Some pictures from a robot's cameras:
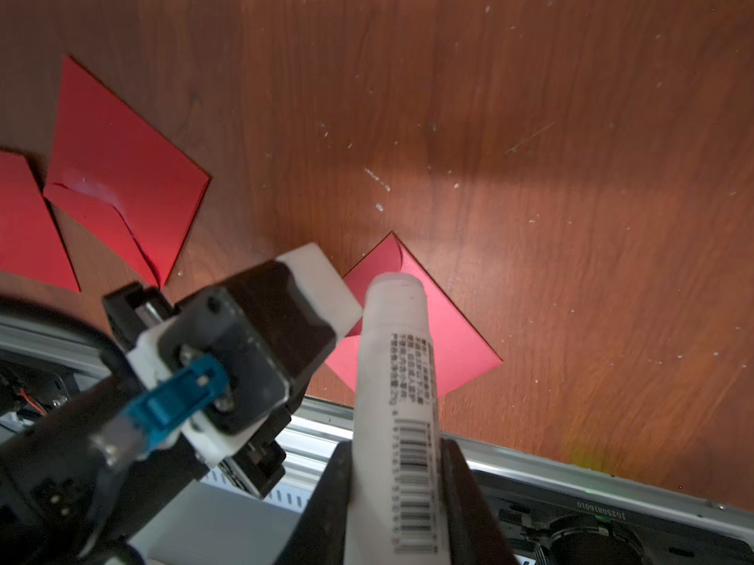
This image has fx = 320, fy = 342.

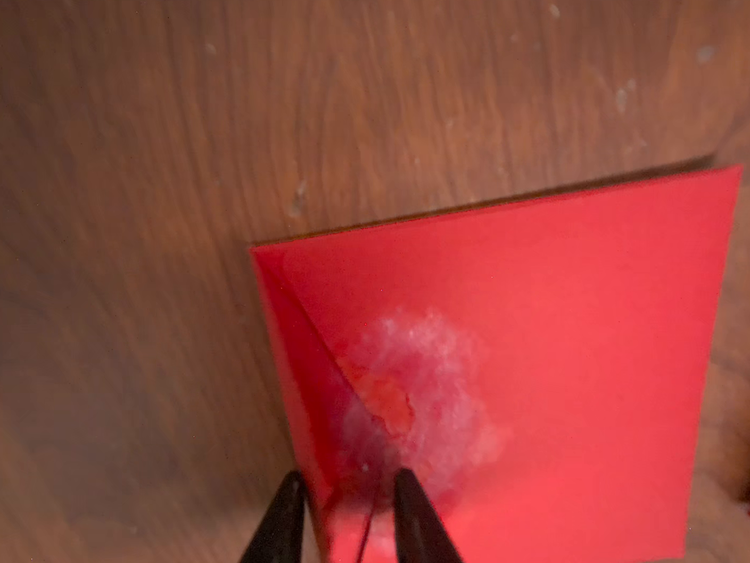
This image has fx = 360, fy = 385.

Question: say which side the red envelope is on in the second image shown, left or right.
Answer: right

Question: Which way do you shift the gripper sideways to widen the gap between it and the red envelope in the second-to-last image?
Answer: right

